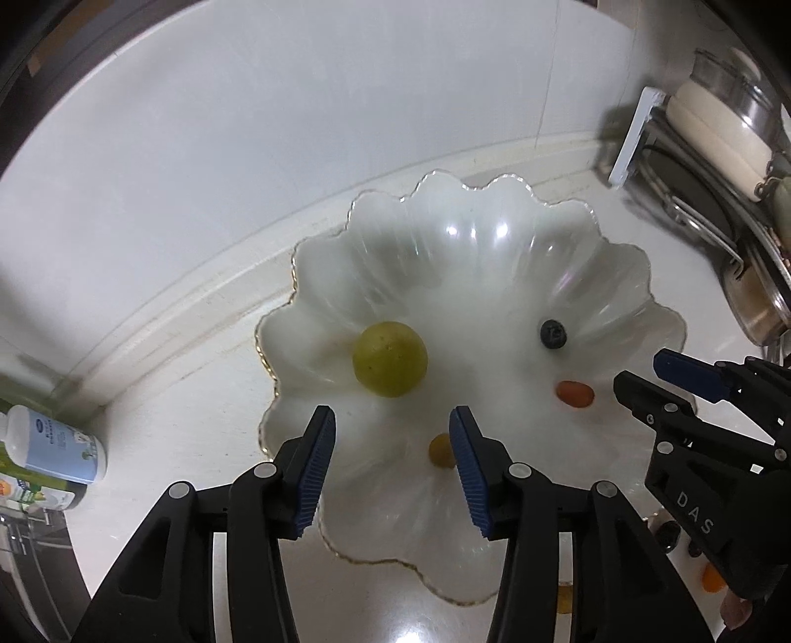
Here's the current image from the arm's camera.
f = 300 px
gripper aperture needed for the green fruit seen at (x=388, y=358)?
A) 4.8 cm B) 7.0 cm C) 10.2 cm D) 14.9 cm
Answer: A)
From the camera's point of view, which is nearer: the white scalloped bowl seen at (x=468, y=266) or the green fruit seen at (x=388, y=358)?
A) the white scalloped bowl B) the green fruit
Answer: B)
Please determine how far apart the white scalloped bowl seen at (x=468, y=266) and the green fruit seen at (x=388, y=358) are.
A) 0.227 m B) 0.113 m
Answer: B)
